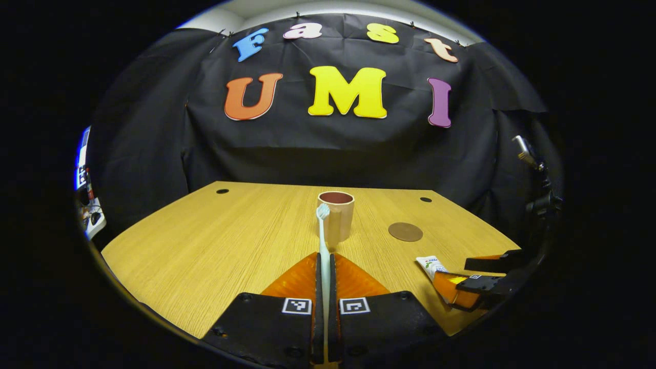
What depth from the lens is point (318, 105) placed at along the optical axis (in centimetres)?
60.7

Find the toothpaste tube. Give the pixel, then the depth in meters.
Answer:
(430, 265), 0.206 meters

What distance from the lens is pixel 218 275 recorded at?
0.188 meters

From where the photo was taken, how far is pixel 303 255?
275mm

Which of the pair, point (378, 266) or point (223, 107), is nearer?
point (378, 266)

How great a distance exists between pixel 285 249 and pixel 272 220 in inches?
5.08

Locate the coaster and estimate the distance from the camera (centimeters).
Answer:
(405,231), 36.1 centimeters

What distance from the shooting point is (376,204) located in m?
0.528

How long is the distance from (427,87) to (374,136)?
0.421m

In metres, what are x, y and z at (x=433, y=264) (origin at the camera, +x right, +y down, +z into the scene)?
(0.180, 0.145, 0.205)

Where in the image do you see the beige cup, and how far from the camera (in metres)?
[337, 217], 0.288 metres

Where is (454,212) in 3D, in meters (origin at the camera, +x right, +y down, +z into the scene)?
(0.472, 0.099, 0.461)

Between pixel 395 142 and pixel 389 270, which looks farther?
pixel 395 142

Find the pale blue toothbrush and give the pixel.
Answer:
(322, 230)

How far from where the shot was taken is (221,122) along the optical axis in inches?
23.78

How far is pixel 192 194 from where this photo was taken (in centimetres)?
49.0

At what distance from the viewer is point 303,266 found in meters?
0.120

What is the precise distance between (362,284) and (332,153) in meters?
0.619

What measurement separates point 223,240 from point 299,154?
0.489 m

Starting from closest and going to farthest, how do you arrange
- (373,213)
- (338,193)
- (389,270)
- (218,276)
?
1. (218,276)
2. (389,270)
3. (338,193)
4. (373,213)

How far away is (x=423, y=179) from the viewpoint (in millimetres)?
682
